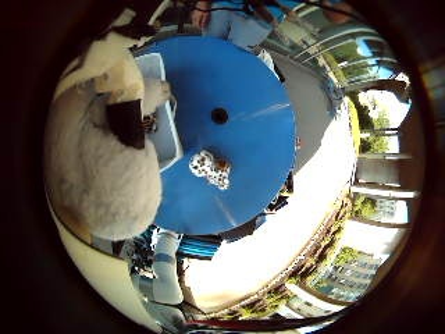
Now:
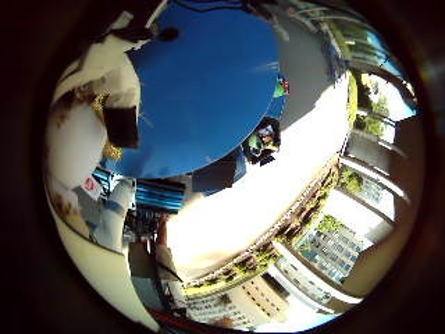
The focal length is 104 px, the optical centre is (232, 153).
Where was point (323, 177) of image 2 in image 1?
[336, 211]
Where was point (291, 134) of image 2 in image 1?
[302, 178]
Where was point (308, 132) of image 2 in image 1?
[317, 172]
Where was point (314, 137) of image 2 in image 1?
[324, 174]
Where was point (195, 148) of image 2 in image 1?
[238, 212]
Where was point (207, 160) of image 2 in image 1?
[245, 220]
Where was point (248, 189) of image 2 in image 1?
[263, 235]
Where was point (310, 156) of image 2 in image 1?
[322, 194]
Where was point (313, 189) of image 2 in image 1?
[327, 226]
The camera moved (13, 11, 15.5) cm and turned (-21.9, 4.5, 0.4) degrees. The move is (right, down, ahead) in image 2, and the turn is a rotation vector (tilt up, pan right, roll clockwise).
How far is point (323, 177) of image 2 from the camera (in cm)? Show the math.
Match in image 1: (336, 211)
Lens distortion: too large to triangulate
Depth ≈ 439.5 cm
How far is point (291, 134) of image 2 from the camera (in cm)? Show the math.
Match in image 1: (302, 178)
Lens distortion: too large to triangulate
Depth ≈ 197.6 cm
